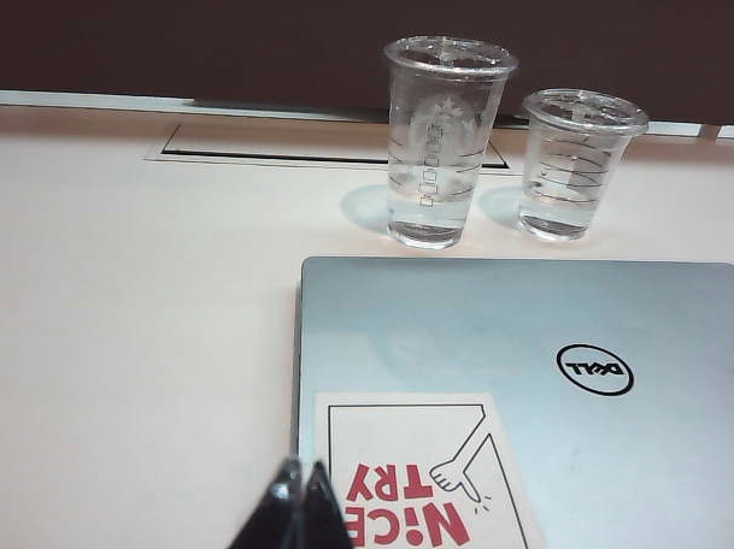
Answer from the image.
* **sideways offset of the laptop from fingertips:** right: 144 millimetres
* **finger-to-sticker at (424, 476) gap:** 157 millimetres
